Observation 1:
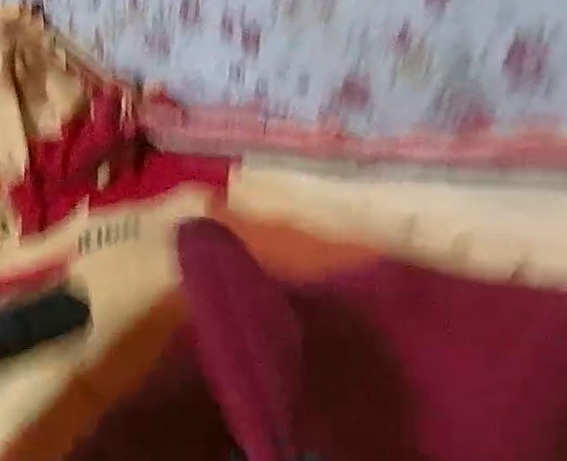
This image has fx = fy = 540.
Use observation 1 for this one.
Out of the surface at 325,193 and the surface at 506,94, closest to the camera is the surface at 506,94.
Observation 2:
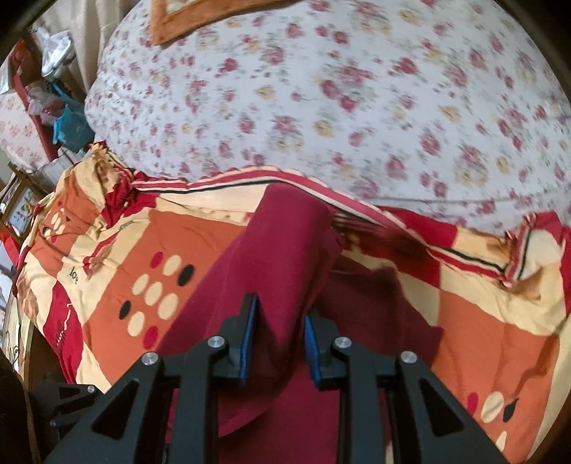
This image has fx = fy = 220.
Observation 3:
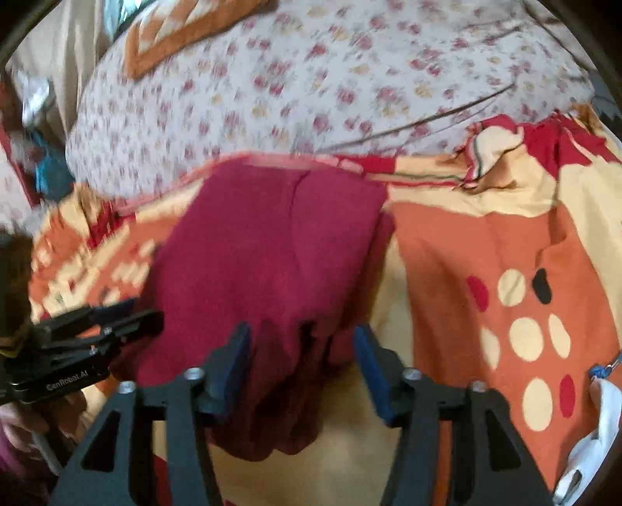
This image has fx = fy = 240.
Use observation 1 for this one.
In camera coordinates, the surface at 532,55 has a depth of 25.7 cm.
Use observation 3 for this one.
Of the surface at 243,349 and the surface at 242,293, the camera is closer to the surface at 243,349.
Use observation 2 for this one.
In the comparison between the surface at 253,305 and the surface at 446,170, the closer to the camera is the surface at 253,305.
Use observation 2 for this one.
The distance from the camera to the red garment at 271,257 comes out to 10.5 cm.
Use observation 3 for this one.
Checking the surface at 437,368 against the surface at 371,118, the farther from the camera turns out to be the surface at 371,118.
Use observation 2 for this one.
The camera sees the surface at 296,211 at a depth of 10.8 cm.
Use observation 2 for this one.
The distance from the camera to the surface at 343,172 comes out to 26.8 cm.
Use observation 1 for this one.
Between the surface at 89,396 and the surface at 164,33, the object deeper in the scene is the surface at 164,33.
